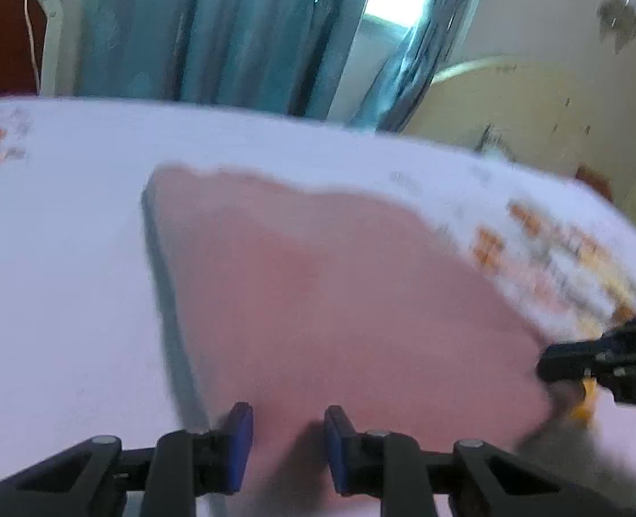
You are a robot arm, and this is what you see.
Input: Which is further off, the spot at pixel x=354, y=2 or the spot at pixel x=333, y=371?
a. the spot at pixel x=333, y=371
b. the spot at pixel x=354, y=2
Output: b.
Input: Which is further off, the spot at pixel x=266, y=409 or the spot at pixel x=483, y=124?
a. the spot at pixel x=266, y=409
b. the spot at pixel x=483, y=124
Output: b.
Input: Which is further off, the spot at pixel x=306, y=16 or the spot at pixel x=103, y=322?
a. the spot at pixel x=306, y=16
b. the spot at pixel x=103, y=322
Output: a.
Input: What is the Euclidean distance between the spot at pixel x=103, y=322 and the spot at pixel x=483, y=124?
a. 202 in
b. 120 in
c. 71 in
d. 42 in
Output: c.
